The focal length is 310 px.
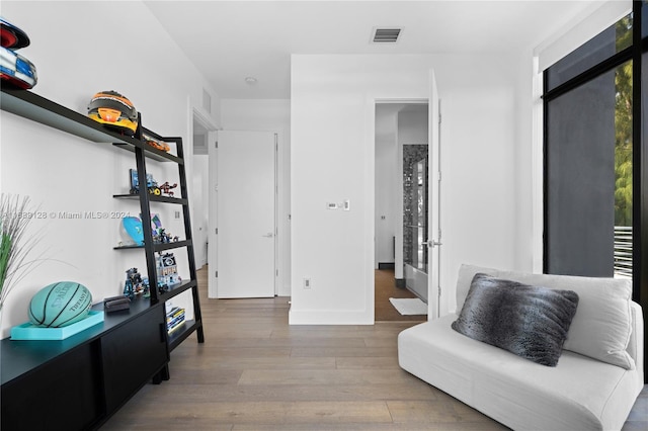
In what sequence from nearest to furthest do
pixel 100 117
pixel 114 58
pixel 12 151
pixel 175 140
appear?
1. pixel 12 151
2. pixel 100 117
3. pixel 114 58
4. pixel 175 140

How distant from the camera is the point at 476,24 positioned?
2.72 m

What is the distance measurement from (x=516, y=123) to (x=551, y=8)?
3.38 ft

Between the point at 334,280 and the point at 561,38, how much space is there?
9.77 ft

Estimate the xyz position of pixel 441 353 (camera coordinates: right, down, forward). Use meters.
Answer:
(0.70, 0.82, 1.87)

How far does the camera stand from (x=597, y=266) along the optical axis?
247 centimetres

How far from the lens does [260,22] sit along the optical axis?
8.71ft

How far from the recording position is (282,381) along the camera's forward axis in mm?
2053

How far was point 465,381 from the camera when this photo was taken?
1.75m

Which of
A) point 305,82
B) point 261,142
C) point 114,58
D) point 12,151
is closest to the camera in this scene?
point 12,151

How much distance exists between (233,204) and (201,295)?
1.34 m

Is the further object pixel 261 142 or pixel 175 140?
pixel 261 142

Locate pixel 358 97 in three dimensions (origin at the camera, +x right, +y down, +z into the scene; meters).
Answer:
(0.36, -1.21, 3.24)

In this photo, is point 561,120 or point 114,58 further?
point 561,120

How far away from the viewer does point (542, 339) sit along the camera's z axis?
1.65m

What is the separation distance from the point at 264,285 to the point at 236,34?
2929 mm

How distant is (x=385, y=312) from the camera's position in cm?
358

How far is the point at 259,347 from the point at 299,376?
1.99ft

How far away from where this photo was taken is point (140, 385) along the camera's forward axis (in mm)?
1717

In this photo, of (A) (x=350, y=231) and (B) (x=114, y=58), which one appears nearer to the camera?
(B) (x=114, y=58)

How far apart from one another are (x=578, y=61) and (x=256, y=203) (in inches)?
143

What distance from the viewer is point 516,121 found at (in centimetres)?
323

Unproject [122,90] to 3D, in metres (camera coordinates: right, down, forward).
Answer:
(-1.41, -0.87, 2.20)
